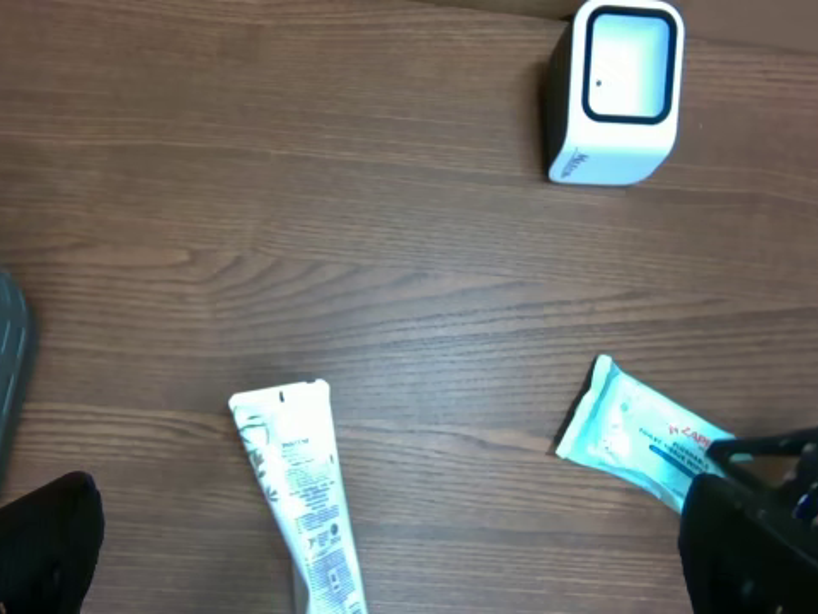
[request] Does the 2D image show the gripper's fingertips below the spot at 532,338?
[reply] Yes.
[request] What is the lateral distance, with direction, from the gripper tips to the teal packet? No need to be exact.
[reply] Right: 19 centimeters.
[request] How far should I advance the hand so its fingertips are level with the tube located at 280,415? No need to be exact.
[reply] 24 centimeters.
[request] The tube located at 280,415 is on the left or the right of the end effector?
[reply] Left.
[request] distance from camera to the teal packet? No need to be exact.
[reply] 41 centimeters.
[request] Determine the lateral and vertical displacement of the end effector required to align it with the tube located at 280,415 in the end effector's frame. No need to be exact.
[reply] Left: 7 centimeters / down: 16 centimeters.
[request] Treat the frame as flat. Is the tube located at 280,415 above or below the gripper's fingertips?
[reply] Above.
